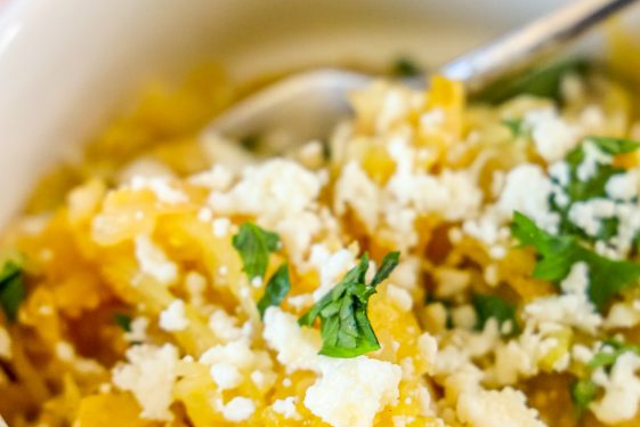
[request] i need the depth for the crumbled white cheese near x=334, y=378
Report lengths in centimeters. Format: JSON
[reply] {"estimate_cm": 28.0}
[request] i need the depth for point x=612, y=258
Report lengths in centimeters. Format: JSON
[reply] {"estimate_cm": 31.3}
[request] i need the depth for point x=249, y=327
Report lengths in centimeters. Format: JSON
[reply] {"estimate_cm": 30.3}
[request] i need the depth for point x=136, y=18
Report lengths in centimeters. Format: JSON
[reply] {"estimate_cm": 36.3}
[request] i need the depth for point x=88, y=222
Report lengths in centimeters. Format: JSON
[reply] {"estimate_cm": 32.3}
